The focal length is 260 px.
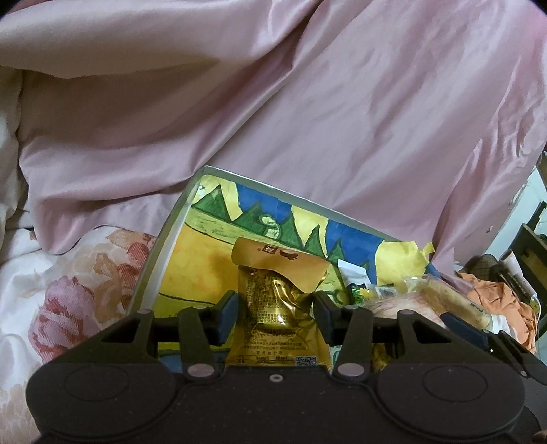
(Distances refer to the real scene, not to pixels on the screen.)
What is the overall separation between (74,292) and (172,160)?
0.173m

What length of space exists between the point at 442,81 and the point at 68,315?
54.9cm

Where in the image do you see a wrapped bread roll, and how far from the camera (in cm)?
(448, 297), 23.3 cm

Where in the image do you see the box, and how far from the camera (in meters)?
(178, 218), 0.219 meters

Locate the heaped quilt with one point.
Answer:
[274, 102]

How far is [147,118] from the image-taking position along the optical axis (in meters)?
0.198

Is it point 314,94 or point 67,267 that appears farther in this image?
point 314,94

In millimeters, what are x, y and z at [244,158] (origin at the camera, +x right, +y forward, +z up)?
(-47, 360, 112)

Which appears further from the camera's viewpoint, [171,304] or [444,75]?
[444,75]

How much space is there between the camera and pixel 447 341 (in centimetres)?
6.4

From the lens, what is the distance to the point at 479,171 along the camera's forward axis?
48.5 centimetres

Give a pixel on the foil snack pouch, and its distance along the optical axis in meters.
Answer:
(277,301), 0.138 meters

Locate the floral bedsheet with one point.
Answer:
(68,273)

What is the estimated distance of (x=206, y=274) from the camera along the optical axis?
0.205m

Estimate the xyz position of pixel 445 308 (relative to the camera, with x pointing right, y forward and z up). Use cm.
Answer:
(18.7, 22.8, -8.0)

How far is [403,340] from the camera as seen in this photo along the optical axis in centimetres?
7.0

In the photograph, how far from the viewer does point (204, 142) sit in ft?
0.853

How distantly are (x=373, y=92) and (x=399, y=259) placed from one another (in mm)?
268

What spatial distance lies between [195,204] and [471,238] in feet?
2.940

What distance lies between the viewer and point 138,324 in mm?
80

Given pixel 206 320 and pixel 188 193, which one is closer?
pixel 206 320

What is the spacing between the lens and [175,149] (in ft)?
0.833
